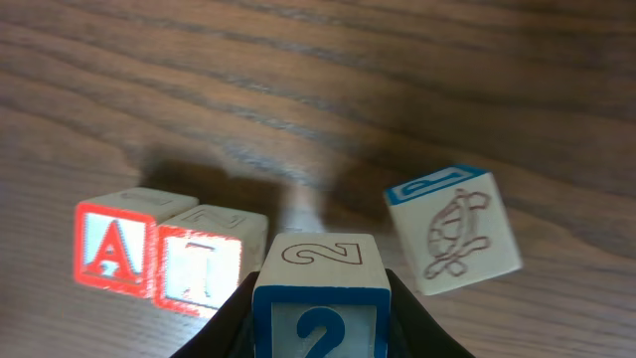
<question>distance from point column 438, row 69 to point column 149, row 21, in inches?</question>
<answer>4.5 in</answer>
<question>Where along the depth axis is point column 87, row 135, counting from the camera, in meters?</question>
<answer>0.137 m</answer>
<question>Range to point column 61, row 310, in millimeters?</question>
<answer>151 mm</answer>
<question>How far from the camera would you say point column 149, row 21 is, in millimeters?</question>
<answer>128 mm</answer>
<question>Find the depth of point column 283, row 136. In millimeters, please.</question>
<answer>127 mm</answer>
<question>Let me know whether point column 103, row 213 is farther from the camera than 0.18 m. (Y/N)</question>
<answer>N</answer>
